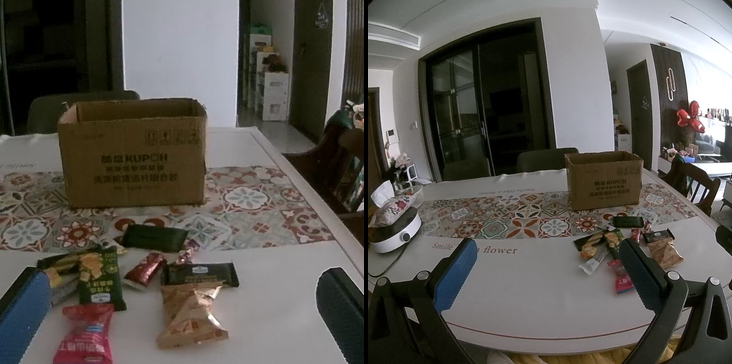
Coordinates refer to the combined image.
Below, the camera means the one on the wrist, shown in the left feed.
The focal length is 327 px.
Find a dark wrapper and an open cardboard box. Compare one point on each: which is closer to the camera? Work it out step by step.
Dark wrapper: at (200, 274), depth ~ 37.1 cm
Open cardboard box: at (133, 152), depth ~ 49.5 cm
Compare the depths: 37.1 < 49.5
Answer: dark wrapper
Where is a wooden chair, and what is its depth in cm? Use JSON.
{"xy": [359, 189], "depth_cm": 73.1}
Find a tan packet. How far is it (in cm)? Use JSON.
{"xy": [189, 315], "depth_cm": 28.8}
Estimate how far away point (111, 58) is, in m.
1.599
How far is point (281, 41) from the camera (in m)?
3.768
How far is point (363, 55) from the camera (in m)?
2.355
